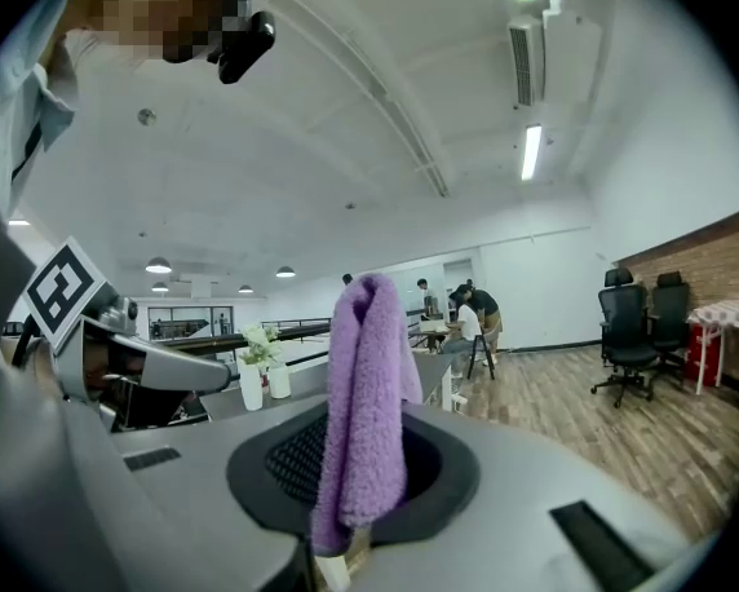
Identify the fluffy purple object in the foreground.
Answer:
It is a folded, fuzzy cloth, like a small towel.
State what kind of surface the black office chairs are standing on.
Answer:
The chairs are standing on a wood-look plank floor.
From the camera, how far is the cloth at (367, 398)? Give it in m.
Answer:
0.06
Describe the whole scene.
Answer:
A purple cloth hangs upright in the foreground in front of a grey surface with a dark, angular recess, with robotic equipment on the left. Behind it is a large white room with a wood-look floor, black office chairs on the right, and a few people gathered around a table in the distance. White vases with pale flowers stand on a surface to the left of centre.
